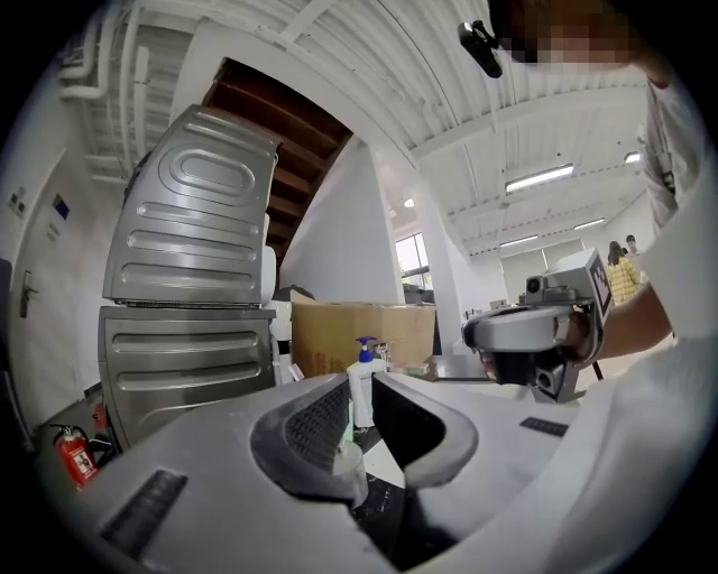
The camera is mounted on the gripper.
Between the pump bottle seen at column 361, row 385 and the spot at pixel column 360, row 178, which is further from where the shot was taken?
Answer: The spot at pixel column 360, row 178
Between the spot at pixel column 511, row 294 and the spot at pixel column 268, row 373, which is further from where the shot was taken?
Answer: The spot at pixel column 511, row 294
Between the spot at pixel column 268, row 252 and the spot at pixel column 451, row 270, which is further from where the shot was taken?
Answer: The spot at pixel column 451, row 270
